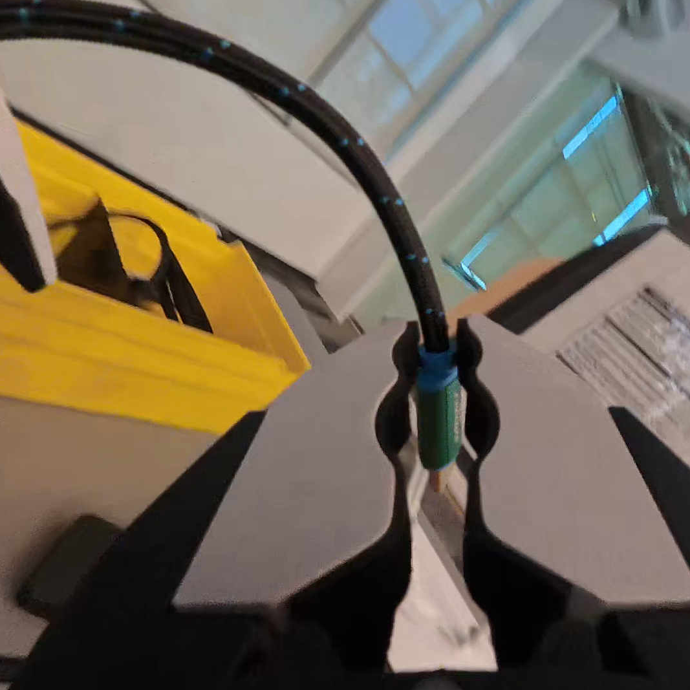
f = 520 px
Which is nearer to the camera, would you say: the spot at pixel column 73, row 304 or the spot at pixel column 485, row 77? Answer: The spot at pixel column 73, row 304
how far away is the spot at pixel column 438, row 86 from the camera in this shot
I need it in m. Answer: Around 3.42 m
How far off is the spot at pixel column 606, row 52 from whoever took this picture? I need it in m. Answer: Around 3.06 m
